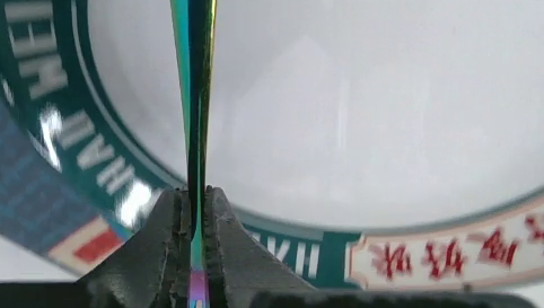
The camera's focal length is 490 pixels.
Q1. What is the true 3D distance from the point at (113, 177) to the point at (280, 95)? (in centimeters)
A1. 6.8

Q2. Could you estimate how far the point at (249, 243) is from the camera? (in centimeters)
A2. 9.7

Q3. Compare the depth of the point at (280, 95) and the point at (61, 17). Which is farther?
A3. point at (280, 95)

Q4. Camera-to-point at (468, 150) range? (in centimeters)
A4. 16.1

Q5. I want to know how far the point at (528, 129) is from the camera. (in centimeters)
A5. 15.3

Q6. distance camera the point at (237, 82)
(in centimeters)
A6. 14.9

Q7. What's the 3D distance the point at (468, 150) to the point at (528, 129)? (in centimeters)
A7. 1.7

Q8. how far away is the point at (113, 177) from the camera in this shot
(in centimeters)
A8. 17.1

